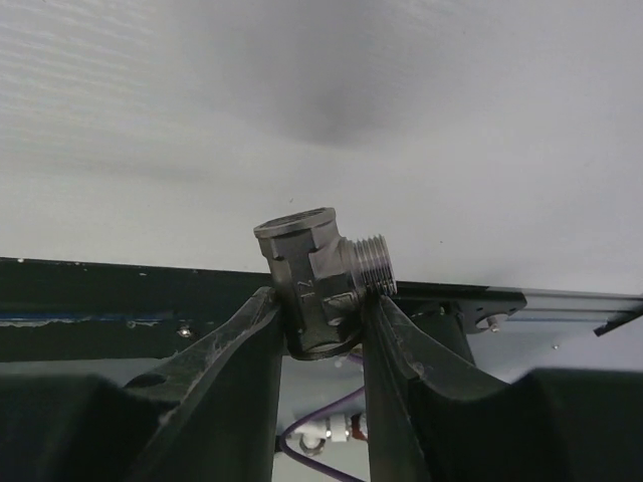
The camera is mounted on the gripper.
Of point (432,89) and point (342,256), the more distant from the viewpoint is point (432,89).
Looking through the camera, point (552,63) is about 6.5 in away.
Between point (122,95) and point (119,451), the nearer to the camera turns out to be point (119,451).
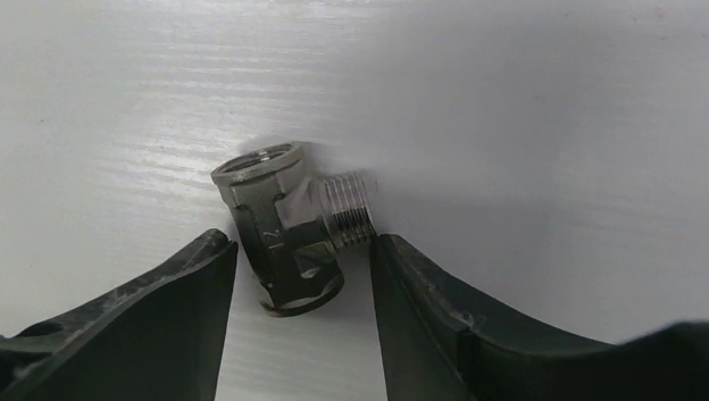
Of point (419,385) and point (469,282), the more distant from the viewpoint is point (469,282).
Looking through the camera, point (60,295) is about 6.4 in away.
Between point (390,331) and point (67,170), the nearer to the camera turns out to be point (390,331).
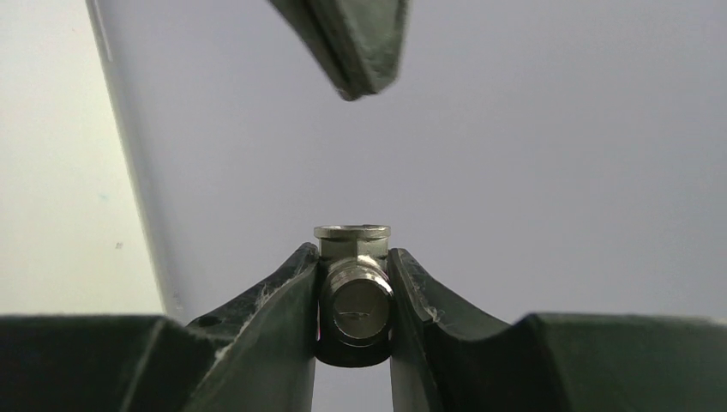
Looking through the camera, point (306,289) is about 3.9 in away.
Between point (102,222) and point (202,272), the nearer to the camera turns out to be point (102,222).
